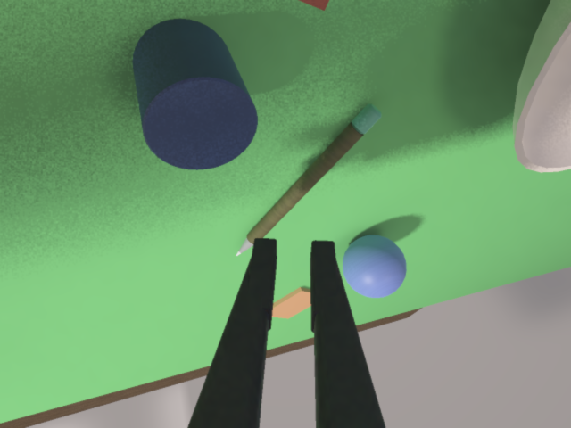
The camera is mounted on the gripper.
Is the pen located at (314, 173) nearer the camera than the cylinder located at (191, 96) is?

no

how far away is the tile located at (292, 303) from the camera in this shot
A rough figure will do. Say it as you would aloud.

two hundred eighty-nine millimetres

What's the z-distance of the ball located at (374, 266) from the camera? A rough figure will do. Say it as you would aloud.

two hundred six millimetres

